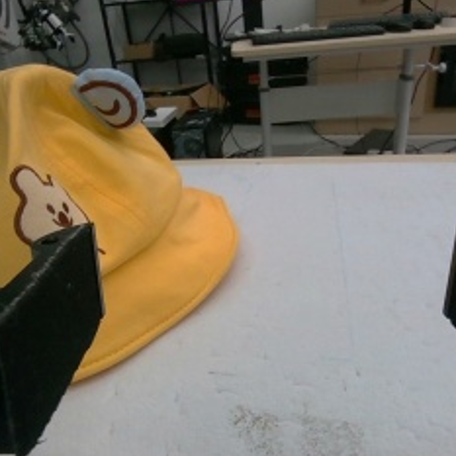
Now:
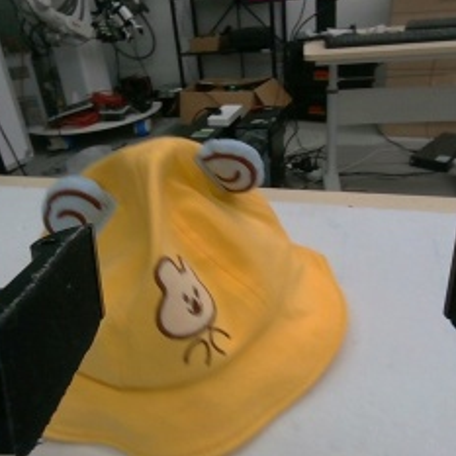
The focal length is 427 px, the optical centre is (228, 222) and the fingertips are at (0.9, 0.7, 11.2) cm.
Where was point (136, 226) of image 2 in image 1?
[1, 146]
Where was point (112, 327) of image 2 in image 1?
out of view
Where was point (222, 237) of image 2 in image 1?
[98, 162]
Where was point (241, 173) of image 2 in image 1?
[120, 103]
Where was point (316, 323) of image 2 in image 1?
[204, 249]
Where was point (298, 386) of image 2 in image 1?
[182, 305]
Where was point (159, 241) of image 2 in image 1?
[18, 151]
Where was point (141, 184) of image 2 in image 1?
[4, 103]
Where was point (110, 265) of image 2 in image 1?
out of view
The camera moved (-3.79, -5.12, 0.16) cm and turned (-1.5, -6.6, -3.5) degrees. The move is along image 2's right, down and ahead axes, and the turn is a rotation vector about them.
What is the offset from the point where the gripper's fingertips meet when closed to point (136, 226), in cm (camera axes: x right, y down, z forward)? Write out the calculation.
In image 1: (1, 146)
Lens distortion: small
With the camera's turn undone = (1, 146) rotated by (1.5, 6.6, 3.5) degrees = (65, 127)
Parallax in y = 127 - 226 = -99 px
Pixels from centre = 127 - 222 = -95 px
Depth = (focal length · move down - pixels from centre · move ahead) / parallax = (427 · (-5.12) - (-95) · 0.16) / (-99) = (-2186.24 - (-15.2)) / (-99) = -2171.04 / (-99) = 21.9 cm
Right of the camera = (x - centre x) · depth / focal length = (136 - 228) · 21.9 / 427 = -4.7 cm
Down from the camera = (y - centre y) · depth / focal length = (226 - 222) · 21.9 / 427 = 0.2 cm
Offset = (right, down, depth) - fingertips = (-4.7, 0.2, 21.9) - (0.9, 0.7, 11.2) = (-5.6, -0.5, 10.7) cm
Would the fingertips close on that exact spot? no
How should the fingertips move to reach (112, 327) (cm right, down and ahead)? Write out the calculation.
In image 1: out of view, so can't triangulate
Depth by eye ≈ 19.4 cm
Right of the camera = (x - centre x) · depth / focal length = (112 - 228) · 19.4 / 427 = -5.3 cm
Down from the camera = (y - centre y) · depth / focal length = (327 - 222) · 19.4 / 427 = 4.8 cm
Offset = (right, down, depth) - fingertips = (-5.3, 4.8, 19.4) - (0.9, 0.7, 11.2) = (-6.2, 4.1, 8.2) cm
Would the fingertips close on that exact spot? no
